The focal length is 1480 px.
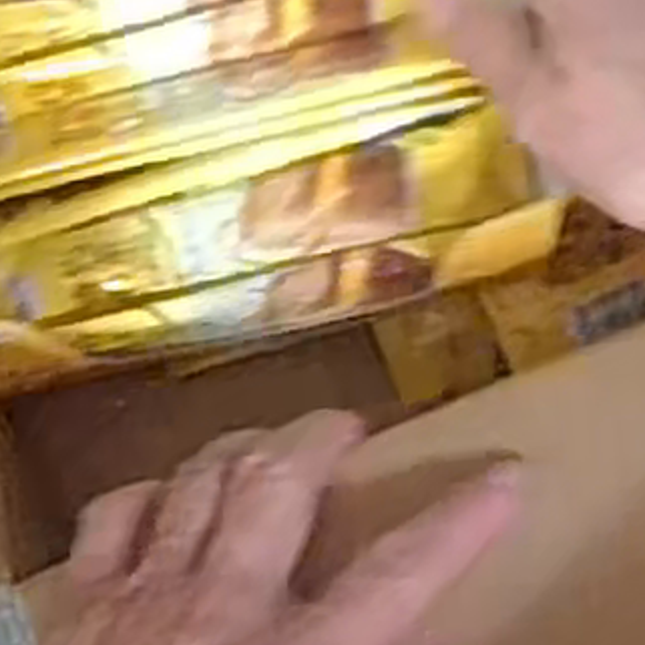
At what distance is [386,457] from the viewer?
39.0 cm

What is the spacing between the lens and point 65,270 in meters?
0.46

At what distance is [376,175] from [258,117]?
40 mm

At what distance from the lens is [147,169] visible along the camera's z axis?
0.47 meters

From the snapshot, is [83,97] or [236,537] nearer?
[236,537]

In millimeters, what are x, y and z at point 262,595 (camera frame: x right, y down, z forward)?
(-15, 67, 360)

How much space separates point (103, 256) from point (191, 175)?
0.04m

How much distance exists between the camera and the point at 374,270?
455mm

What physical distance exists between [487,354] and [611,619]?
0.432 ft

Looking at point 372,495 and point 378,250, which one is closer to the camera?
point 372,495

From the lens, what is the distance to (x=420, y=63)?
439mm

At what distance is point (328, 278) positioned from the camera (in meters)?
0.45

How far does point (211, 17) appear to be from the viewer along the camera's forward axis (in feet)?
1.53

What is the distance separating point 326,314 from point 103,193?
0.08 m

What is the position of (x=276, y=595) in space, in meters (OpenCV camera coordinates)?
(-0.012, 0.067, 0.361)

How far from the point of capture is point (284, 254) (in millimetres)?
457

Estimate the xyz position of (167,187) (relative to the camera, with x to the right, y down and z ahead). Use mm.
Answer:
(-48, -41, 466)

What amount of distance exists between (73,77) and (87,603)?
0.602ft

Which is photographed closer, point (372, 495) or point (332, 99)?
point (372, 495)

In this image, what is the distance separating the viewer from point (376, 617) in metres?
0.35

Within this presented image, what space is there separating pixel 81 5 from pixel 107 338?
0.10 m
